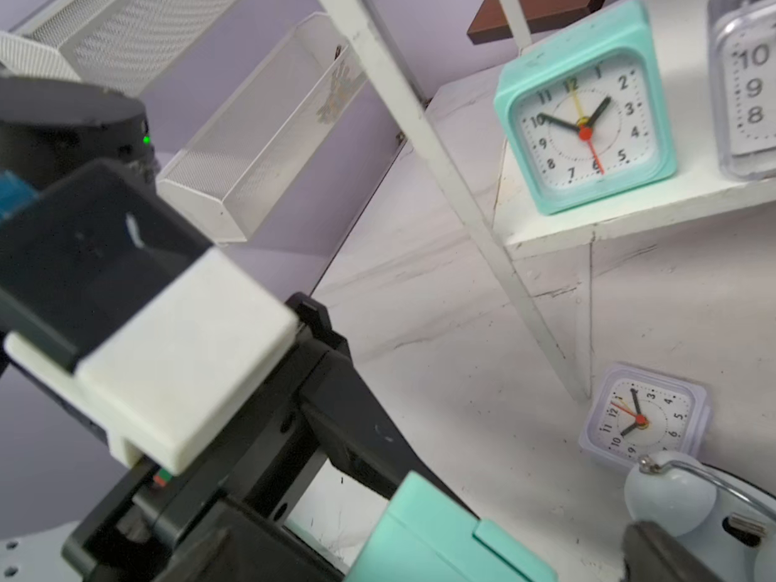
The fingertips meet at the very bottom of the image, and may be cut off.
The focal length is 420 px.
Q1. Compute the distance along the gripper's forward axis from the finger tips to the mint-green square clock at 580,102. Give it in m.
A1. About 0.120 m, forward only.

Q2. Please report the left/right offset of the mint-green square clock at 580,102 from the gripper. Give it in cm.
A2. About 5.8 cm right.

